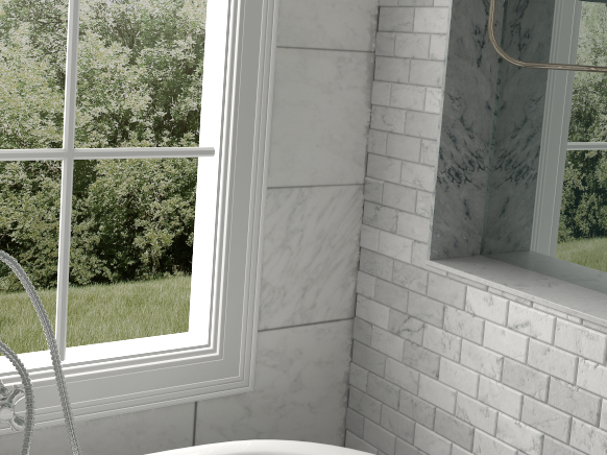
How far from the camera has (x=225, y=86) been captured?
228 cm

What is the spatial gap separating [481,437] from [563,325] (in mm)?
393

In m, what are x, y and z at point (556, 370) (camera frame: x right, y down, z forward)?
(0.55, 0.31, 2.11)

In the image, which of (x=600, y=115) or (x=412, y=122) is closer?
(x=600, y=115)

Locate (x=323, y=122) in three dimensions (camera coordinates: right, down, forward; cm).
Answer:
(5, -28, 247)

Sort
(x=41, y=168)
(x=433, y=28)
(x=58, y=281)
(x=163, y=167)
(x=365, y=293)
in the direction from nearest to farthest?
(x=58, y=281) < (x=433, y=28) < (x=365, y=293) < (x=41, y=168) < (x=163, y=167)

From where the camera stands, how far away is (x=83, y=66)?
7.33 meters

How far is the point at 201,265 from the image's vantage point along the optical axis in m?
2.42

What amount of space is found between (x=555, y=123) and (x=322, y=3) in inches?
25.9

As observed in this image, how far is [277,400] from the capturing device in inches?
101

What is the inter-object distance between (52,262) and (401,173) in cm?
558

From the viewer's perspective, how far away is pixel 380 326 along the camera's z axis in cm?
259

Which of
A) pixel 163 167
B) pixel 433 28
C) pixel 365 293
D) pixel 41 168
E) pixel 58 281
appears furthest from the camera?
pixel 163 167

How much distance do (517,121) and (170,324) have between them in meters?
6.29

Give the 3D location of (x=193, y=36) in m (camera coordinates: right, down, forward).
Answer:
(-0.95, -1.65, 7.85)

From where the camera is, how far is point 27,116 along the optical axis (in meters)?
7.14

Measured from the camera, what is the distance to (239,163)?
7.69 feet

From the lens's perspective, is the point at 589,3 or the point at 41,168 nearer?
the point at 589,3

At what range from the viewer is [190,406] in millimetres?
2412

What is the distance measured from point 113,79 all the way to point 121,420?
220 inches

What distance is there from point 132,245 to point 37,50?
188 cm

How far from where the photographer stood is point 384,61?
2497mm

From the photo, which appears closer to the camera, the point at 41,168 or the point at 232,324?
the point at 232,324
